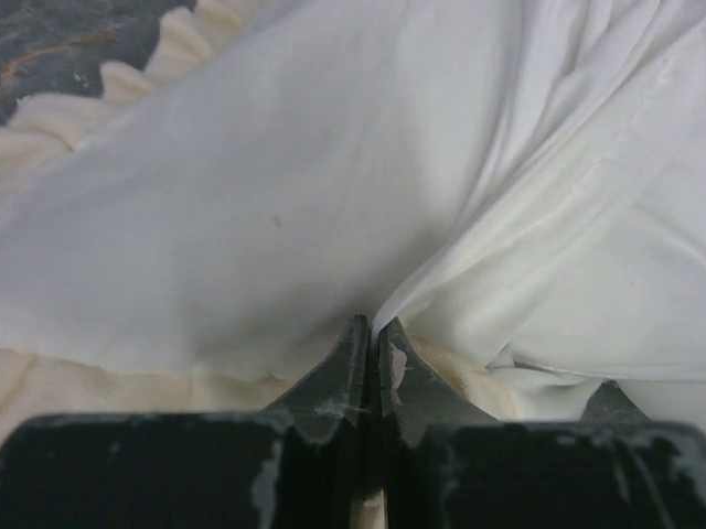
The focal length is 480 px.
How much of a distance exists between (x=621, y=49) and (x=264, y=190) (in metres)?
0.14

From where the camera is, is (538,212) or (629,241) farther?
(629,241)

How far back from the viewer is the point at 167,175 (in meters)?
0.18

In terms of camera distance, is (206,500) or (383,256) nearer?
(206,500)

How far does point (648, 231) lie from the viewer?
187mm

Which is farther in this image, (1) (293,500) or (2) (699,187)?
(2) (699,187)

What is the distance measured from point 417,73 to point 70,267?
0.14 meters

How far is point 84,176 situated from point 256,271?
0.08 metres

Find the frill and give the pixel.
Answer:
[180, 39]

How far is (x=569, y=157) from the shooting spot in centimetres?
15.8

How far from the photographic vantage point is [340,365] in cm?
10.0

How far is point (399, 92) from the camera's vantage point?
0.16 meters

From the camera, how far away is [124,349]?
17.2 centimetres

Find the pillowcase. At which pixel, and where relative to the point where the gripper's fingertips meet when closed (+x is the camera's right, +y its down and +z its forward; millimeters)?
(235, 187), offset (-49, -47, 25)

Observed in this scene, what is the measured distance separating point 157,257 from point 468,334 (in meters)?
0.11

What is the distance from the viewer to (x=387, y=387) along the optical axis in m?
0.09

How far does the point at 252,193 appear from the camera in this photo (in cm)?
17.3

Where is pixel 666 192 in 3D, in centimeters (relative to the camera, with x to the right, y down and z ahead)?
(13.0, -3.0, 18.9)

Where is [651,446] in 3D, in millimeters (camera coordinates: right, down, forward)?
(20, 12, 31)
